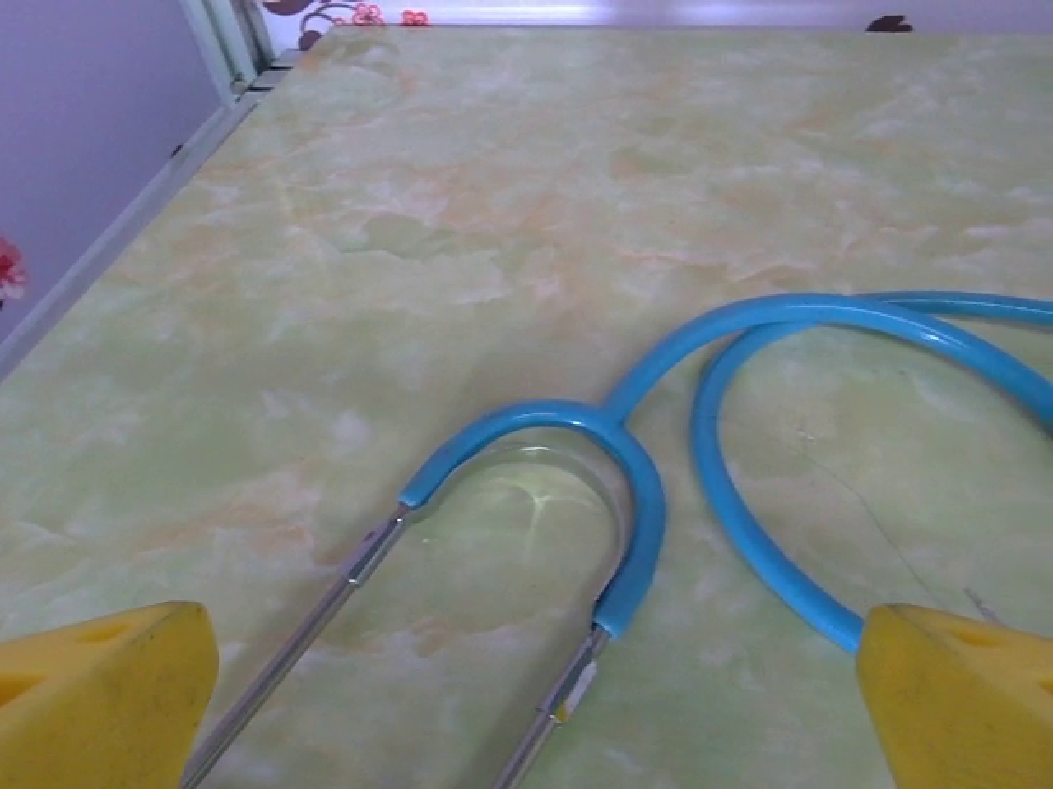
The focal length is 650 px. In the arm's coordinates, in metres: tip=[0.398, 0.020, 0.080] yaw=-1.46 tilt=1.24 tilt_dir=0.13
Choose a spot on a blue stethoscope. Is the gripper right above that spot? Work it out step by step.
Blue stethoscope: pixel (658, 495)
Spot straight below the gripper: (548, 720)
Error right in the picture ~ 0.030 m
Error up in the picture ~ 0.055 m
Picture right, in the arm's axes = (cos(yaw), sin(yaw)) = (cos(-1.46), sin(-1.46)) = (0.111, -0.994)
Picture up, in the arm's axes = (-sin(yaw), cos(yaw)) = (0.994, 0.111)
Move = error right * picture right + error up * picture up = 0.030 * (0.111, -0.994) + 0.055 * (0.994, 0.111) = (0.058, -0.024) m
Target = tip + move = (0.398, 0.020) + (0.058, -0.024) = (0.456, -0.004) m
Distance to move = sqrt(0.058**2 + (-0.024)**2) = 0.063 m
Lined up (within 0.02 m)? 0.063 >= 0.02, so no
